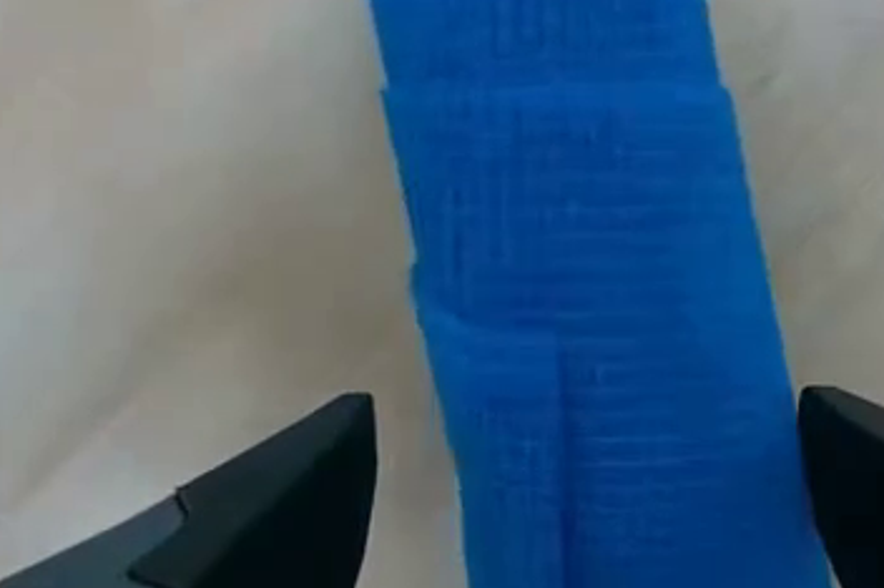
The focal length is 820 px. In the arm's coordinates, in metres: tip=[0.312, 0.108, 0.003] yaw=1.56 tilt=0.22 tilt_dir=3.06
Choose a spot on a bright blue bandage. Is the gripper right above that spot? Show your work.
Bright blue bandage: at (576, 257)
Where the gripper would land: (595, 428)
Error right in the picture ≈ -0.003 m
Error up in the picture ≈ 0.023 m
Picture right, in the arm's axes = (cos(yaw), sin(yaw)) = (cos(1.56), sin(1.56)) = (0.011, 1.000)
Picture up, in the arm's axes = (-sin(yaw), cos(yaw)) = (-1.000, 0.011)
Move = error right × picture right + error up × picture up = -0.003 × (0.011, 1.000) + 0.023 × (-1.000, 0.011) = (-0.023, -0.003) m
Target = tip + move = (0.312, 0.108) + (-0.023, -0.003) = (0.289, 0.105) m
Length of the move = √((-0.023)² + (-0.003)²) = 0.023 m
Lined up (within 0.02 m)? 0.023 ≥ 0.02, so no
